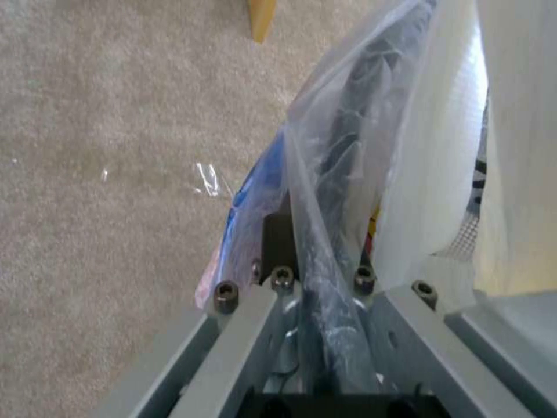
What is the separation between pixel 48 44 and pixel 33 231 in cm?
25.2

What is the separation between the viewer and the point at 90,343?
14.87 inches

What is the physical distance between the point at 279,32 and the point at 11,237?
61.2 centimetres

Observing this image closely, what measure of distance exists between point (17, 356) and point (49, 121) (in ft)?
0.852

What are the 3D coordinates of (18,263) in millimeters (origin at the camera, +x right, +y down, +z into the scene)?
(-346, 55, 373)

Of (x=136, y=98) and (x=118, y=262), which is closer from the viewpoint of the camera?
(x=118, y=262)

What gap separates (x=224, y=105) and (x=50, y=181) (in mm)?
308

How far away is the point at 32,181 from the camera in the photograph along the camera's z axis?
407 millimetres

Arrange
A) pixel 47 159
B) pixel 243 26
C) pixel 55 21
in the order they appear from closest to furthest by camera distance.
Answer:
pixel 47 159, pixel 55 21, pixel 243 26

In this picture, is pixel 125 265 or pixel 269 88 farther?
pixel 269 88

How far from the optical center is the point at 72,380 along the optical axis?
1.178 feet

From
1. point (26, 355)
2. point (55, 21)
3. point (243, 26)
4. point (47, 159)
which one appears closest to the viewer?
point (26, 355)

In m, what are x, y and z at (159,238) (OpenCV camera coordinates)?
(-0.191, 0.036, 0.452)

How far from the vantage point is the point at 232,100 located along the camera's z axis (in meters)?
0.591

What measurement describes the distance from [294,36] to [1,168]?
0.619m

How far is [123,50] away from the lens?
52.8 centimetres

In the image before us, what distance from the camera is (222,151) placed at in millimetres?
545

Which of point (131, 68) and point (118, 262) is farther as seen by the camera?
point (131, 68)

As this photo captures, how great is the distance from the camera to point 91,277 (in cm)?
40.1

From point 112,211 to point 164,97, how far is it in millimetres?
191

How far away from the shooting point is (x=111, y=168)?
1.497ft

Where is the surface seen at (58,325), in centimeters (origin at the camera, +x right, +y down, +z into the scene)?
(-29.0, 11.5, 37.0)

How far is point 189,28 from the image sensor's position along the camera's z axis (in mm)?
605
